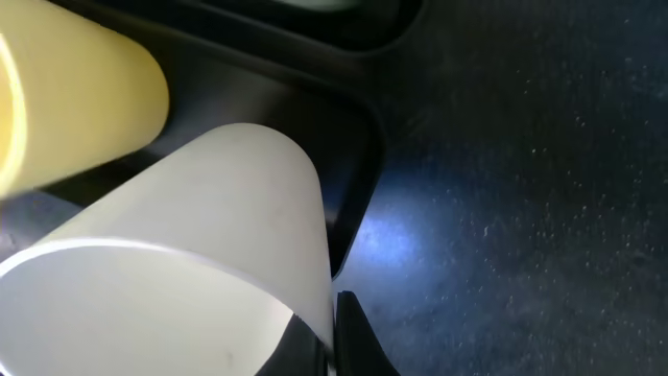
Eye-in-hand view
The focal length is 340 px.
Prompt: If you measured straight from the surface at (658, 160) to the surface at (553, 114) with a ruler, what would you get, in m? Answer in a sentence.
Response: The distance separating the surface at (658, 160) and the surface at (553, 114) is roughly 0.05 metres.

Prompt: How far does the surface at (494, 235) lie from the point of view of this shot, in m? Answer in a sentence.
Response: Measured from the camera, the surface at (494, 235) is 0.16 metres away.

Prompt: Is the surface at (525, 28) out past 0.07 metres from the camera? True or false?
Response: true

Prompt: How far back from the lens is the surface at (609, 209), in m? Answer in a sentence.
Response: The camera is separated from the surface at (609, 209) by 0.15 metres.

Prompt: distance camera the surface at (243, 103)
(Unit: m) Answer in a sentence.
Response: From the viewpoint of this photo, the surface at (243, 103) is 0.16 metres away.

